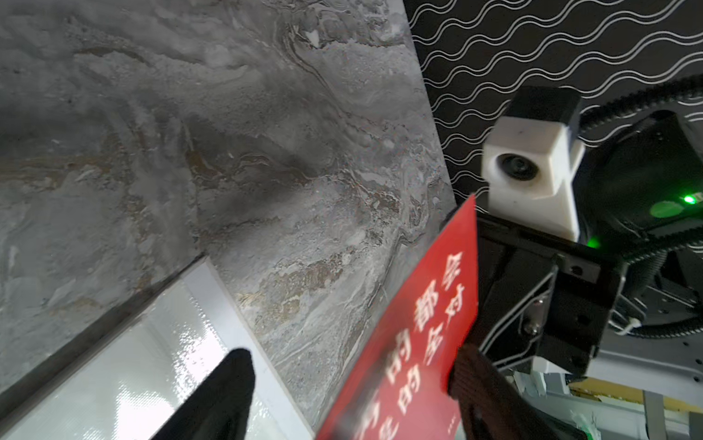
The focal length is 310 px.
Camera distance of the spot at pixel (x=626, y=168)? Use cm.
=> 19.4
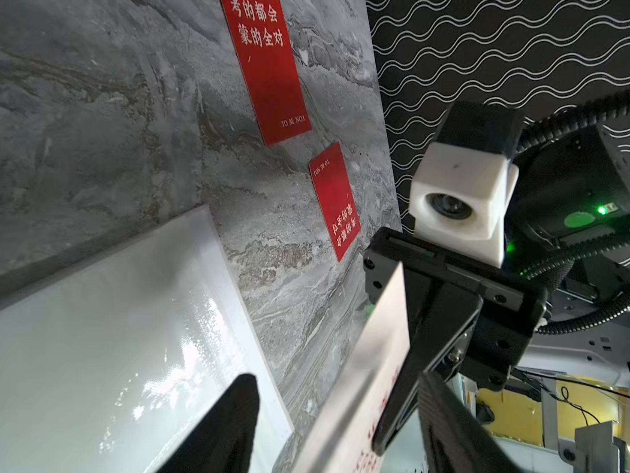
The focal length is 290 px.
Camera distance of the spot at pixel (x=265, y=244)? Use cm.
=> 29.6
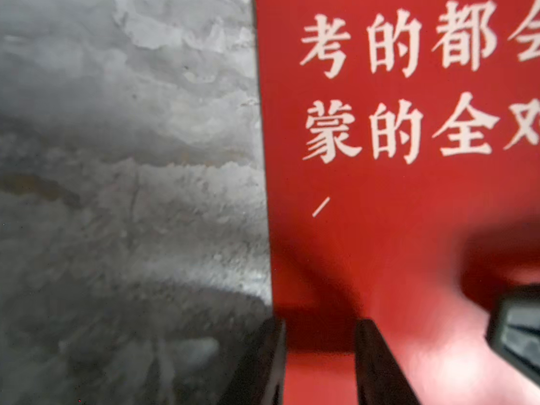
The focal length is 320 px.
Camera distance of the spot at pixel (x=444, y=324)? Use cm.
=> 8.9
